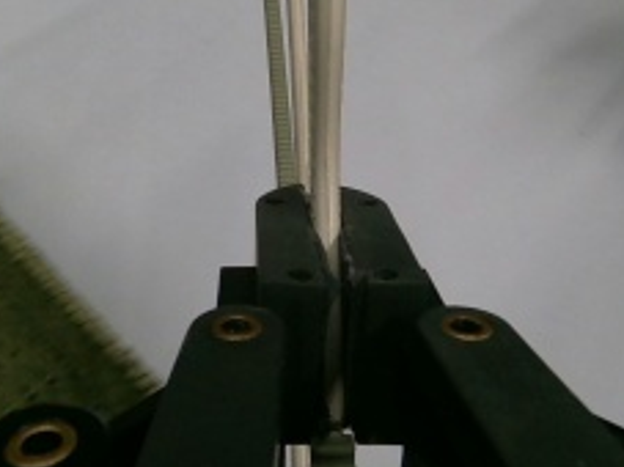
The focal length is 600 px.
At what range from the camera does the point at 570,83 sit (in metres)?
0.47

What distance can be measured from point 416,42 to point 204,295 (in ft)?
0.86

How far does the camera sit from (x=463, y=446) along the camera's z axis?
0.215 ft

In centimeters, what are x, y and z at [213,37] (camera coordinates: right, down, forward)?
(-7.0, -13.8, 41.6)

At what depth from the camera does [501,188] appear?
0.41 metres

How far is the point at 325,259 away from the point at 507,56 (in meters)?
0.43

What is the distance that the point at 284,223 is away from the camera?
105 mm

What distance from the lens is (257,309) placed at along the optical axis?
0.264ft

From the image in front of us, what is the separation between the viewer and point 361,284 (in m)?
0.09

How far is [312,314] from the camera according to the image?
8.6 cm

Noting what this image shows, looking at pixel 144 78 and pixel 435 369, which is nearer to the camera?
pixel 435 369

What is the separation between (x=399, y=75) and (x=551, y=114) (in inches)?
4.59

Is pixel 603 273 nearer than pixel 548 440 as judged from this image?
No

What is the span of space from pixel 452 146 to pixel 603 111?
0.14 meters

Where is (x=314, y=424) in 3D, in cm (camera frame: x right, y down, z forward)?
(0.0, 2.8, 8.7)

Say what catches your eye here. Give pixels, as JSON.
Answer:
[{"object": "thin rods", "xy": [320, 61]}]

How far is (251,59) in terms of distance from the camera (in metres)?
0.41
